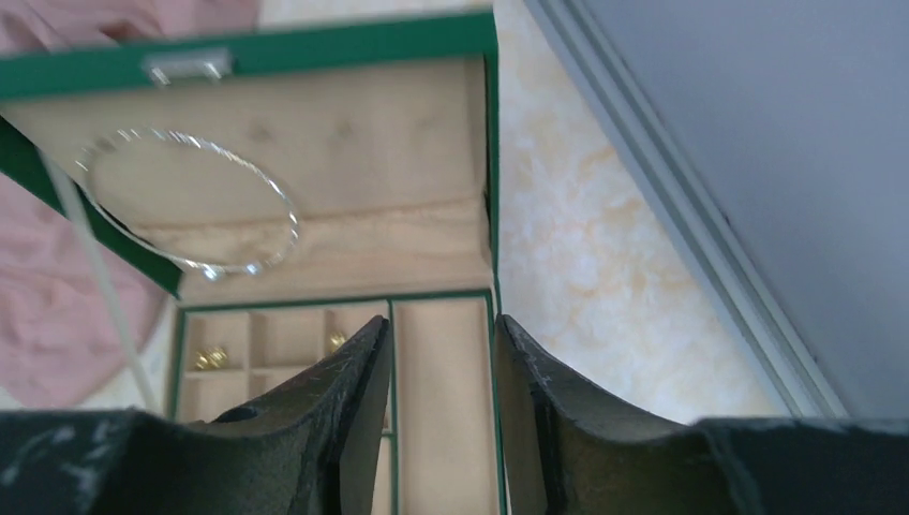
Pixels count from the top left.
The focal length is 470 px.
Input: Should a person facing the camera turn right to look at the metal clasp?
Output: Yes
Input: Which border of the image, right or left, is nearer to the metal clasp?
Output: Left
